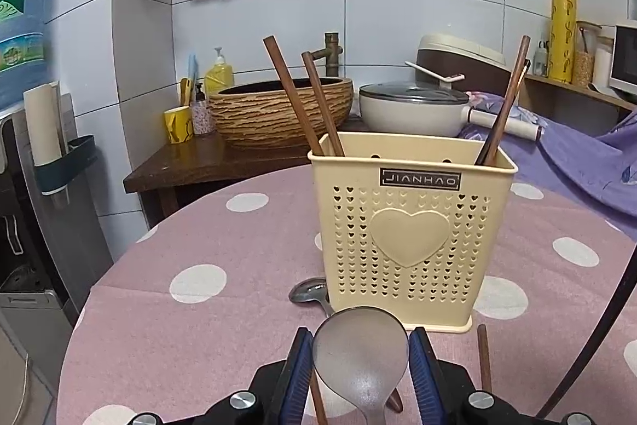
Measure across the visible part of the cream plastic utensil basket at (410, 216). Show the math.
True size ~ 13.0 cm
Edges: (319, 220), (494, 240)
Size in the image = sqrt((494 - 319)**2 + (240 - 220)**2) = 176 px
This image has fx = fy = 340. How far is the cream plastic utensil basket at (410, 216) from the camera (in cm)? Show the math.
Distance = focal length * true size / size in the image = 340 * 13.0 / 176 = 25.1 cm
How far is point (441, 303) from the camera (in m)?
0.276
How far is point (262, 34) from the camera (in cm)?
92.1
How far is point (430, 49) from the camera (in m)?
0.863
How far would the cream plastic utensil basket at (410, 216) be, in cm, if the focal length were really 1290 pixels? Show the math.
Distance = focal length * true size / size in the image = 1290 * 13.0 / 176 = 95.3 cm
